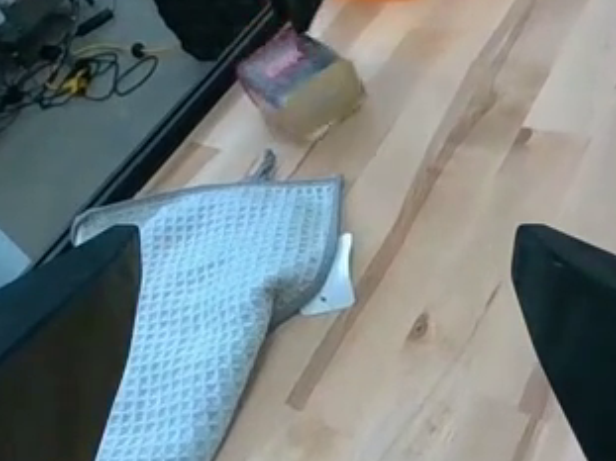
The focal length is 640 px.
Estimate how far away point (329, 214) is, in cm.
42.3
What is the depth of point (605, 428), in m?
0.082
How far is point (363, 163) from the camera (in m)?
0.455
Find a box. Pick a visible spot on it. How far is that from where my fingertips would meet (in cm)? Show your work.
Where the fingertips would meet: at (330, 251), depth ≈ 11.0 cm
Box: at (302, 80), depth ≈ 48.8 cm
Ahead = object depth - fingertip depth = 48.8 - 11.0 = 37.8 cm
Right of the fingertips ≈ 1.3 cm
Down from the fingertips ≈ -6.4 cm
Straight-line distance = √(ahead² + right² + down²) = √(37.8² + 1.3² + (-6.4)²) = 38.4 cm
